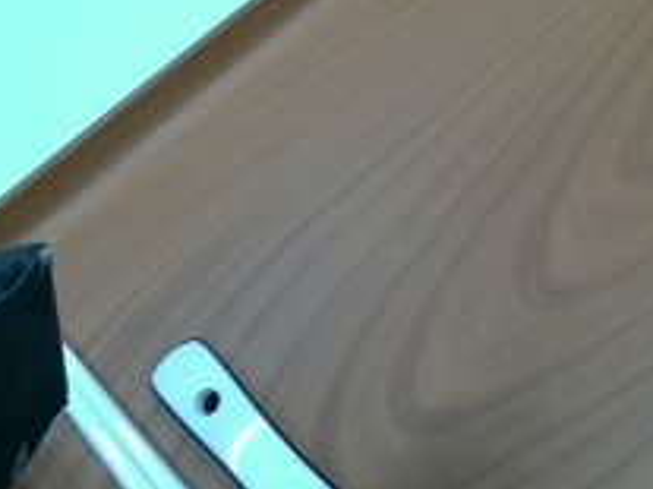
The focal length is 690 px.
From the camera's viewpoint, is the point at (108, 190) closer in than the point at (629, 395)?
nope
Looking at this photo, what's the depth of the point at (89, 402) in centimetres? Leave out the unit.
17.0
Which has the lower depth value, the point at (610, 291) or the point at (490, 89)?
point at (610, 291)
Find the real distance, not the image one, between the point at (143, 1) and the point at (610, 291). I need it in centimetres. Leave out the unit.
17.9
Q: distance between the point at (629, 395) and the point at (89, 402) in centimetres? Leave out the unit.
13.1
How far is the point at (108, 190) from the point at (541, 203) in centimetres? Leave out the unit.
12.2
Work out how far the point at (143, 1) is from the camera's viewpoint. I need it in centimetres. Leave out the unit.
24.0
